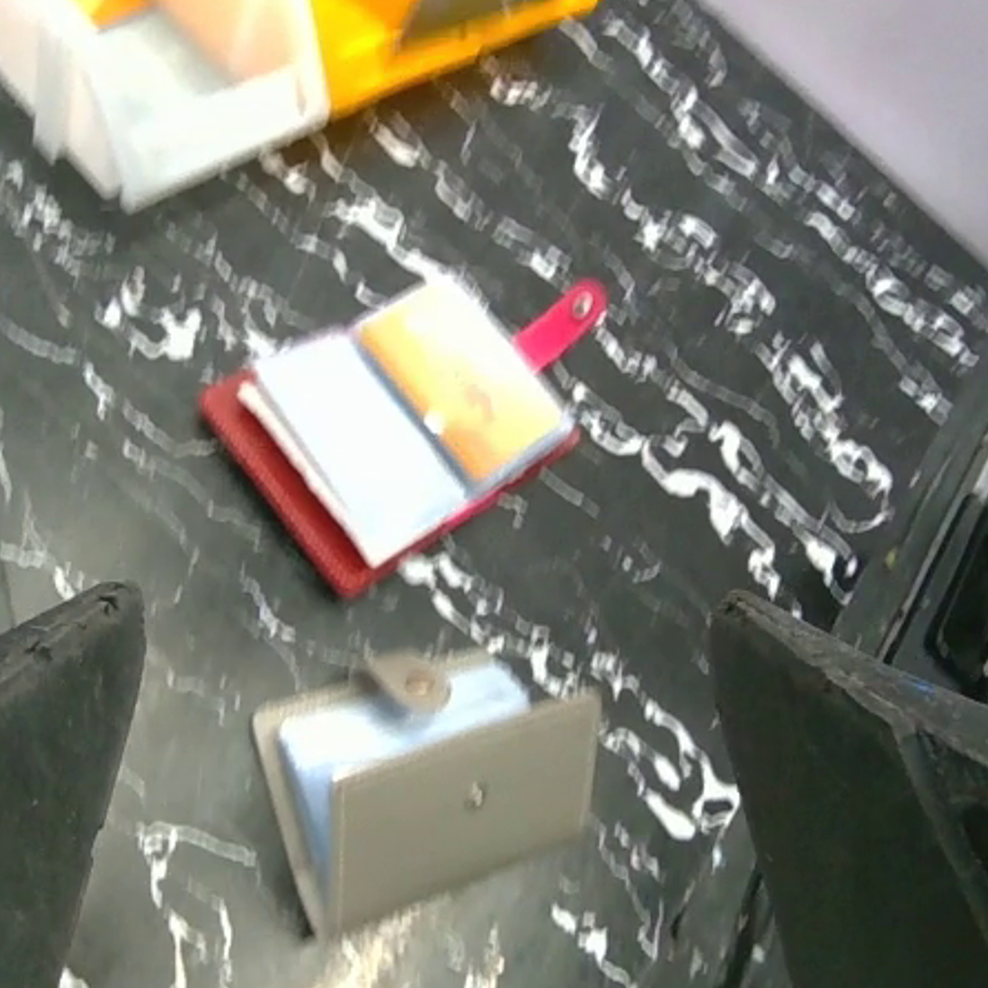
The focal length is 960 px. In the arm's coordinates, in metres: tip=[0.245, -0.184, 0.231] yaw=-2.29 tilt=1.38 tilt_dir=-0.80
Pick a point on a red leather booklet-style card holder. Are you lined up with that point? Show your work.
Red leather booklet-style card holder: pixel (549, 336)
Where the gripper would land if lowered straight down: (185, 822)
Offset right in the picture ≈ 0.150 m
Offset up in the picture ≈ 0.242 m
Picture right, in the arm's axes = (cos(yaw), sin(yaw)) = (cos(-2.29), sin(-2.29)) = (-0.659, -0.752)
Picture up, in the arm's axes = (-sin(yaw), cos(yaw)) = (0.752, -0.659)
Move = offset right · picture right + offset up · picture up = 0.150 · (-0.659, -0.752) + 0.242 · (0.752, -0.659) = (0.083, -0.272) m
New position = tip + move = (0.245, -0.184) + (0.083, -0.272) = (0.328, -0.456) m
Distance to move = √(0.083² + (-0.272)²) = 0.284 m
Lined up (within 0.02 m)? 0.284 ≥ 0.02, so no
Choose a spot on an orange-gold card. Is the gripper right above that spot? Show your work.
Orange-gold card: pixel (431, 338)
Where the gripper would land if lowered straight down: (185, 822)
Offset right in the picture ≈ 0.080 m
Offset up in the picture ≈ 0.209 m
Picture right, in the arm's axes = (cos(yaw), sin(yaw)) = (cos(-2.29), sin(-2.29)) = (-0.659, -0.752)
Picture up, in the arm's axes = (-sin(yaw), cos(yaw)) = (0.752, -0.659)
Move = offset right · picture right + offset up · picture up = 0.080 · (-0.659, -0.752) + 0.209 · (0.752, -0.659) = (0.104, -0.198) m
New position = tip + move = (0.245, -0.184) + (0.104, -0.198) = (0.349, -0.382) m
Distance to move = √(0.104² + (-0.198)²) = 0.224 m
Lined up (within 0.02 m)? 0.224 ≥ 0.02, so no
